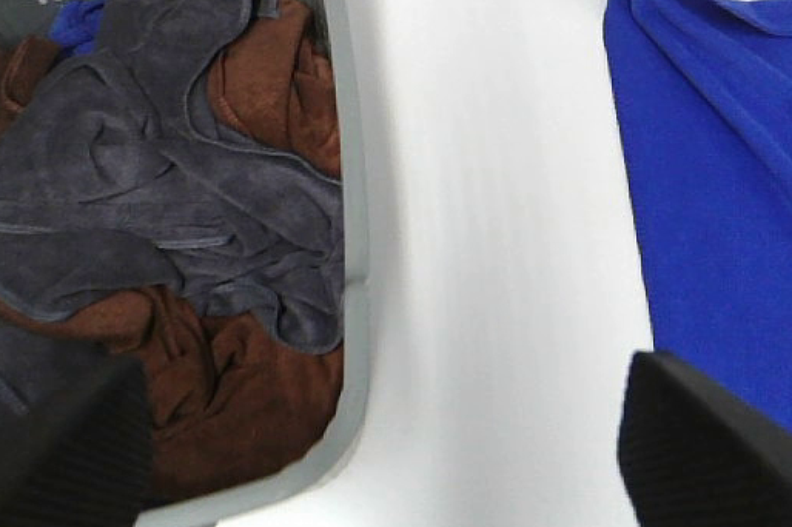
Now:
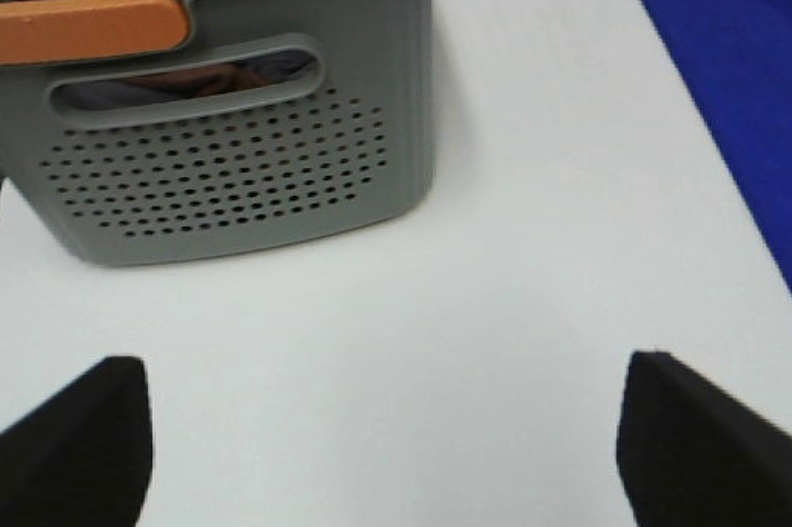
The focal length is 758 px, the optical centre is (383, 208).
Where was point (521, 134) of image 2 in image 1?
[465, 377]
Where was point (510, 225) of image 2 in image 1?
[435, 507]
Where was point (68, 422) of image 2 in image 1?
on the gripper
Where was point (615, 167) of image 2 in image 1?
[555, 439]
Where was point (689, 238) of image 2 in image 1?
out of view
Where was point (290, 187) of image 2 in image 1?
hidden
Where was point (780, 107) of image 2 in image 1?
[745, 374]
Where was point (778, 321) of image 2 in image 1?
out of view
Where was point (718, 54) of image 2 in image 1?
[696, 284]
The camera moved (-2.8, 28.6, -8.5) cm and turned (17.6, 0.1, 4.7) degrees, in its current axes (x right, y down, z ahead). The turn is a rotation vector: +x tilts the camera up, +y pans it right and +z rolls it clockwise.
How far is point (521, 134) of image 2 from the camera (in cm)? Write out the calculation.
Same point in image 1: (465, 377)
Lens distortion: small
With the camera's turn undone = (465, 377) rotated by (-17.6, -0.1, -4.7) degrees = (500, 640)
Disparity in y = 640 - 134 = 506 px
Pixels from centre = 640 - 208 = 432 px
Depth = (focal length · move down - pixels from centre · move ahead) / disparity = (758 · 28.6 - 432 · (-8.5)) / 506 = (21678.8 - (-3672)) / 506 = 25350.8 / 506 = 50.1 cm
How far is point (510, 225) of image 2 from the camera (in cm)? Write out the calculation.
Same point in image 1: (435, 507)
Lens distortion: small
With the camera's turn undone = (435, 507) rotated by (-17.6, -0.1, -4.7) degrees = (484, 817)
Disparity in y = 817 - 225 = 592 px
Pixels from centre = 817 - 208 = 609 px
Depth = (focal length · move down - pixels from centre · move ahead) / disparity = (758 · 28.6 - 609 · (-8.5)) / 592 = (21678.8 - (-5176.5)) / 592 = 26855.3 / 592 = 45.4 cm
